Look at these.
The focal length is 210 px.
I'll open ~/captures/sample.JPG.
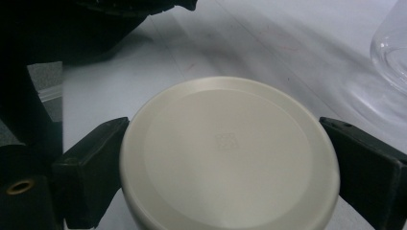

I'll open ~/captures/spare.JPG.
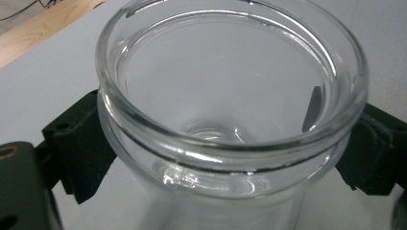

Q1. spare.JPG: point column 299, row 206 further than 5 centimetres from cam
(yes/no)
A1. yes

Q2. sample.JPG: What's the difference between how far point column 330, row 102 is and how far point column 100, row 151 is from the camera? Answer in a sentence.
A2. Point column 330, row 102 is more remote from the camera than point column 100, row 151 by 10.1 centimetres.

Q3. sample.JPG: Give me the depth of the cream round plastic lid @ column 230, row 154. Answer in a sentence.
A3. From the lens, the cream round plastic lid @ column 230, row 154 is about 7.4 centimetres away.

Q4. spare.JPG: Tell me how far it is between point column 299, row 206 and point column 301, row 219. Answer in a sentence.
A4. In the real scene, point column 299, row 206 and point column 301, row 219 are separated by 0.8 centimetres, point to point.

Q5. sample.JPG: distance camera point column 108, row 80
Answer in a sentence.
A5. Point column 108, row 80 appears at a camera distance of 19.6 centimetres.

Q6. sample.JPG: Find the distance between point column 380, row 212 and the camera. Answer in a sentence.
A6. From where the picture was taken, point column 380, row 212 is about 6.4 centimetres away.

